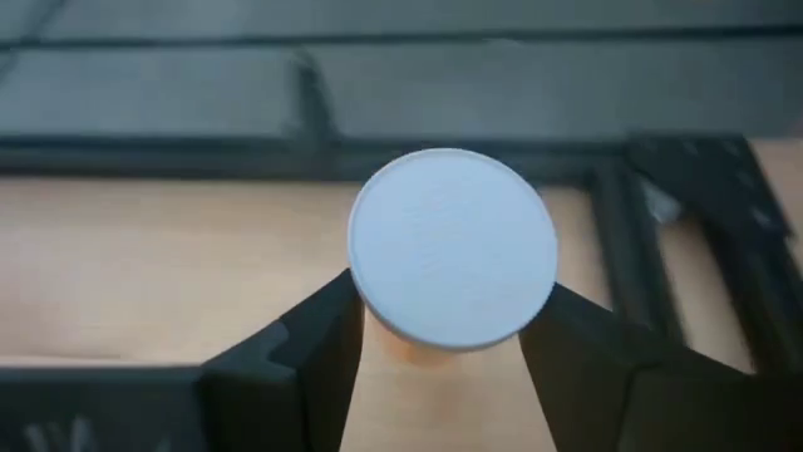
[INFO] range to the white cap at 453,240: 8.4 cm
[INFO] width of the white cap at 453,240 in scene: 4.3 cm
